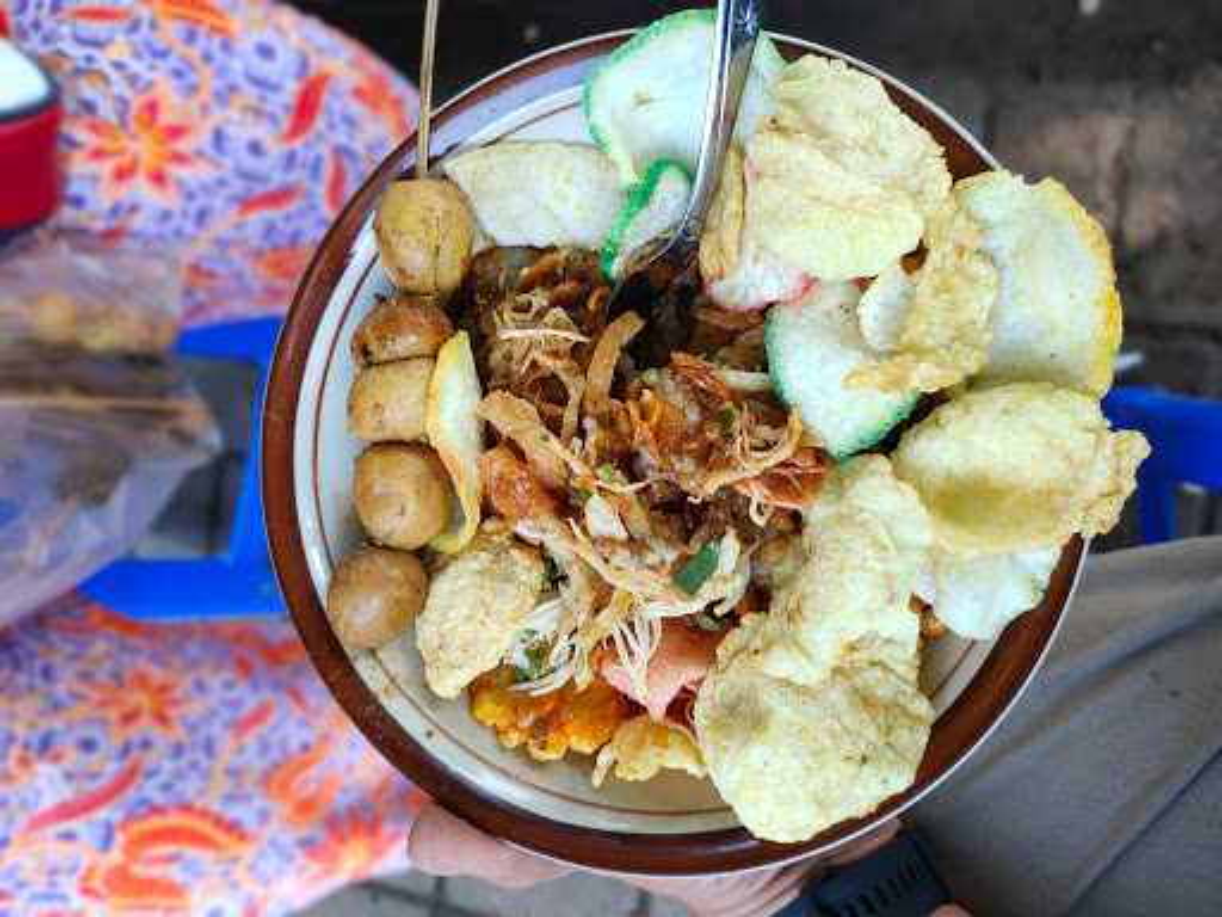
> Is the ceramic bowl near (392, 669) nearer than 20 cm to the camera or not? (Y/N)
N.
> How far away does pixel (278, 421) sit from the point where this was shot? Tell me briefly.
Measured from the camera, pixel (278, 421) is 44.6 cm away.
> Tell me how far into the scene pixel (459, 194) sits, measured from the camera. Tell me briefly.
Seen from the camera, pixel (459, 194) lies at a depth of 44.0 cm.
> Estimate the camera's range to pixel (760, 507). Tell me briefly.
Looking through the camera, pixel (760, 507) is about 43.1 cm away.
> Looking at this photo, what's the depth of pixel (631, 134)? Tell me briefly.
Pixel (631, 134) is at a depth of 43.2 cm.
